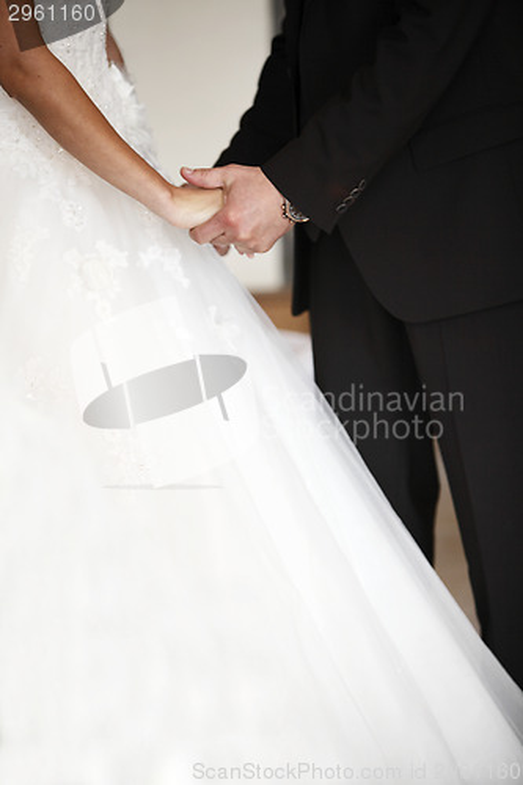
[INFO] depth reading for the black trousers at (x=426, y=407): 1.93 m
